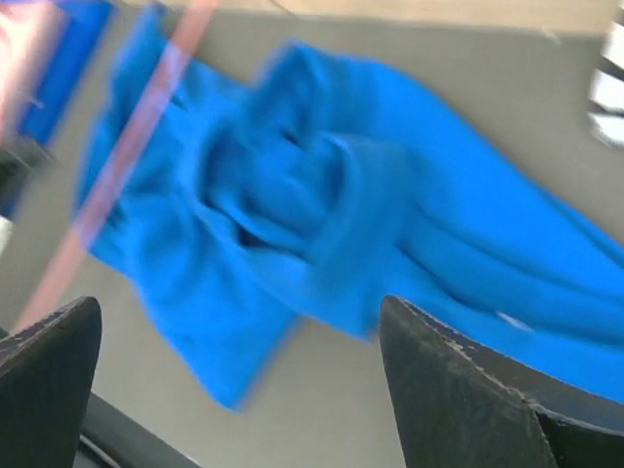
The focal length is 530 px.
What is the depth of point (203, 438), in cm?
32.9
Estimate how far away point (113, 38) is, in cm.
48.3
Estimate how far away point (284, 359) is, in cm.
31.5
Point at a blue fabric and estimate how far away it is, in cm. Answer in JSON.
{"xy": [324, 190], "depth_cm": 27.4}
